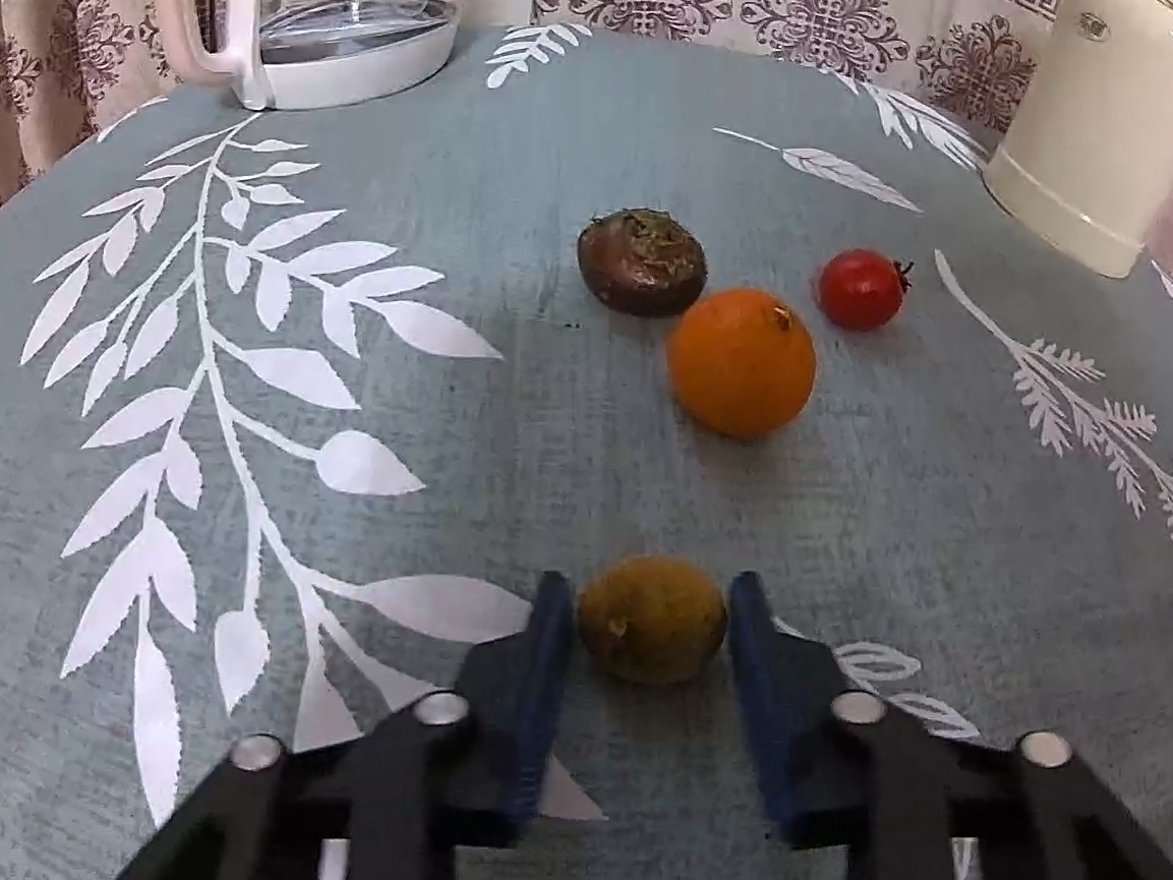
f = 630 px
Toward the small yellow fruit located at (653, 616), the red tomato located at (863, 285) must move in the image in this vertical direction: down.
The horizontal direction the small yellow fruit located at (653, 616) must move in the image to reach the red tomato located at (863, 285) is right.
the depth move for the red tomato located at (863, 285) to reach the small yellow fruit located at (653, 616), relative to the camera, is closer
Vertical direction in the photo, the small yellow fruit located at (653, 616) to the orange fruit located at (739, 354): up.
